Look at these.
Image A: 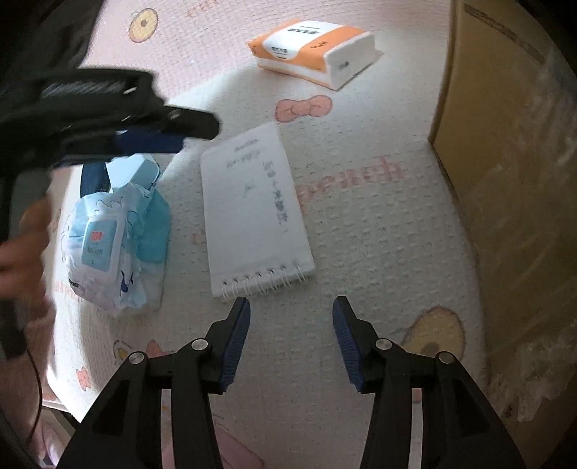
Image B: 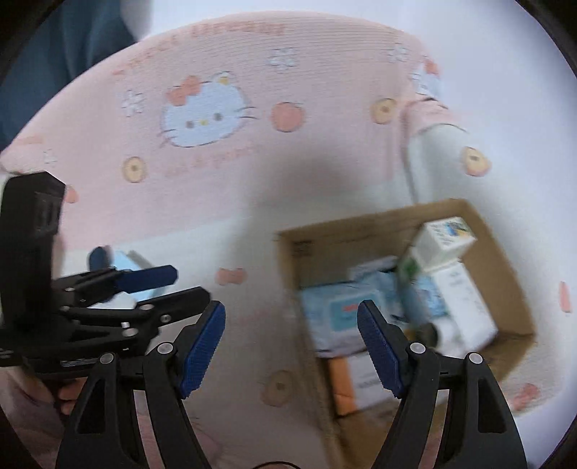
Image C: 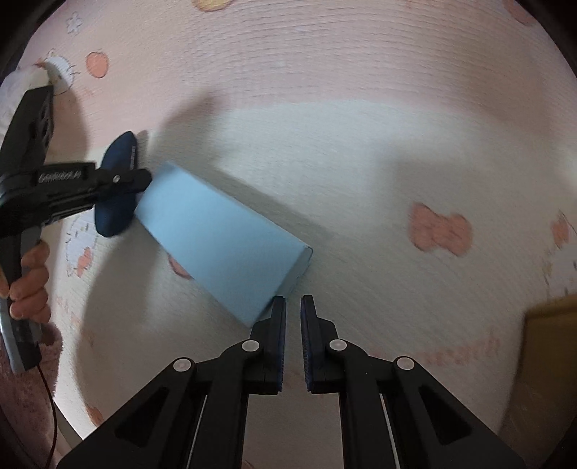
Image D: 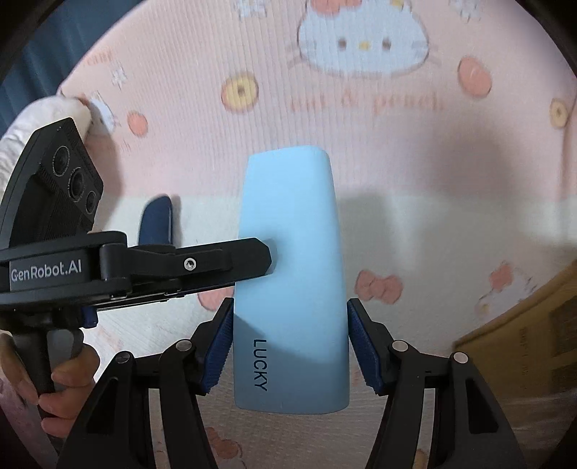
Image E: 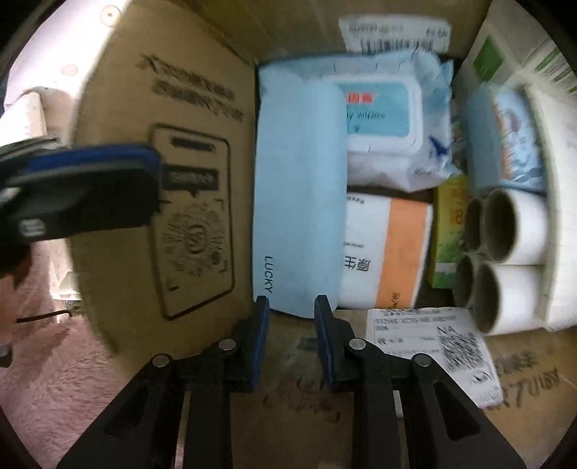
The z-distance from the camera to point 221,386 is 56 mm.
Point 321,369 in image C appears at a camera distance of 66 mm.
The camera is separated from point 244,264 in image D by 104 mm.
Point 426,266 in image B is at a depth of 261 mm.
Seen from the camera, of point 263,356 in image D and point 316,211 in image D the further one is point 316,211 in image D.
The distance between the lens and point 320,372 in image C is 65 mm.
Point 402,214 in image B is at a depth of 250 mm.
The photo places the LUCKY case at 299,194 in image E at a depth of 134 mm.
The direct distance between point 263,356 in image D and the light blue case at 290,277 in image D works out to 42 mm.
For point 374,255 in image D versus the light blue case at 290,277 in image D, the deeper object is point 374,255 in image D.
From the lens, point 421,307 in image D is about 225 mm away.
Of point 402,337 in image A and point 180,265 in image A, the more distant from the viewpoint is point 180,265 in image A.
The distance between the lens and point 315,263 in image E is 139 mm.
